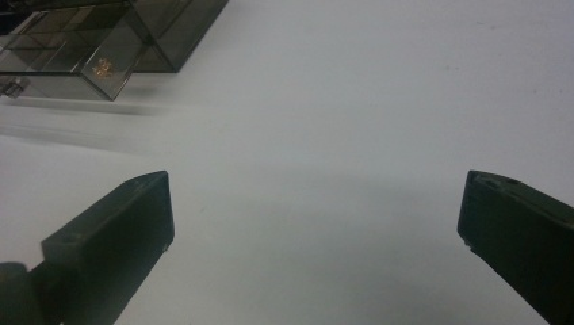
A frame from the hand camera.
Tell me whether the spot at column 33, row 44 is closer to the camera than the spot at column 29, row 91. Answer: no
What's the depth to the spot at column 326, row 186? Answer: approximately 178 millimeters
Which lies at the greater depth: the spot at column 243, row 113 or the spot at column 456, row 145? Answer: the spot at column 243, row 113
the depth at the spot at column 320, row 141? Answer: approximately 199 millimeters
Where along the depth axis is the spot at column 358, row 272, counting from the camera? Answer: approximately 146 millimeters
